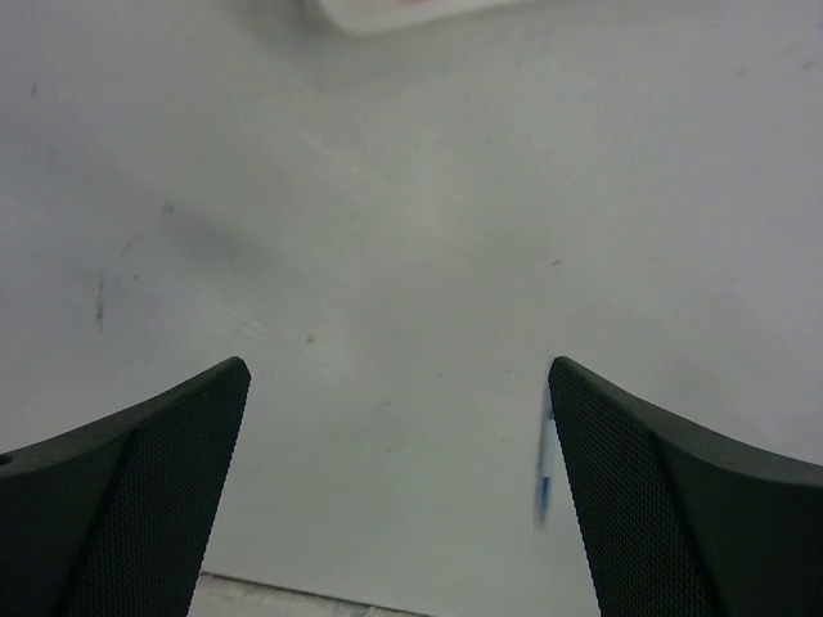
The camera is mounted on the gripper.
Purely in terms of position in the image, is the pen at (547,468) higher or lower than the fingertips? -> Lower
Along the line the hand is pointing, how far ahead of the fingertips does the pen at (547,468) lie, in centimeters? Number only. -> 8.5
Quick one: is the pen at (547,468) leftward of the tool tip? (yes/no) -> No
